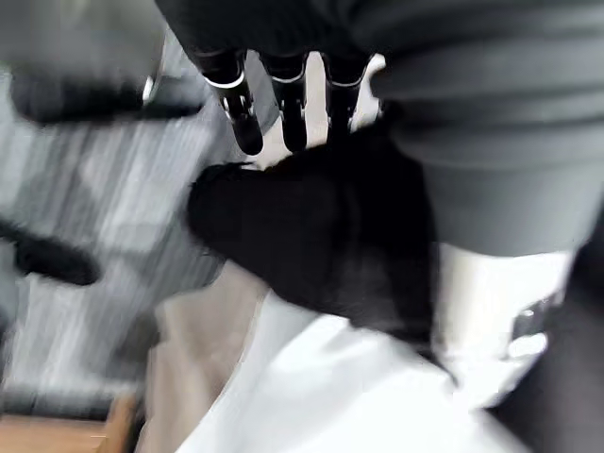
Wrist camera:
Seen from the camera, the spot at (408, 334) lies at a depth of 121 millimetres.
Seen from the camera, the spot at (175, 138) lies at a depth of 576 millimetres.
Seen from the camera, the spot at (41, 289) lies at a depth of 593 millimetres.
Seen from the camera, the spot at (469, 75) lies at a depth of 46 millimetres.
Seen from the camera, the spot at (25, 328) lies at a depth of 610 millimetres.
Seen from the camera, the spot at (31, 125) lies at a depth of 499 millimetres.
